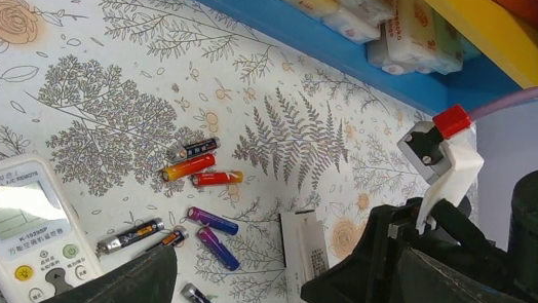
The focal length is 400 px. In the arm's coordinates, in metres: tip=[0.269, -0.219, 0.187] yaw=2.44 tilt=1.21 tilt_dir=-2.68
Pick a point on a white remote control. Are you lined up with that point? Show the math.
White remote control: at (29, 239)
Going straight down, the gripper lands at: (105, 263)
Error right in the image ≈ -0.050 m
Error up in the image ≈ 0.011 m
Image right, in the arm's axes = (cos(yaw), sin(yaw)) = (cos(2.44), sin(2.44)) = (-0.764, 0.645)
Image up, in the arm's axes = (-sin(yaw), cos(yaw)) = (-0.645, -0.764)
Move = error right × image right + error up × image up = -0.050 × (-0.764, 0.645) + 0.011 × (-0.645, -0.764) = (0.031, -0.041) m
Target = tip + move = (0.269, -0.219) + (0.031, -0.041) = (0.300, -0.260) m
Length of the move = √(0.031² + (-0.041)²) = 0.051 m
Lined up (within 0.02 m)? 0.051 ≥ 0.02, so no
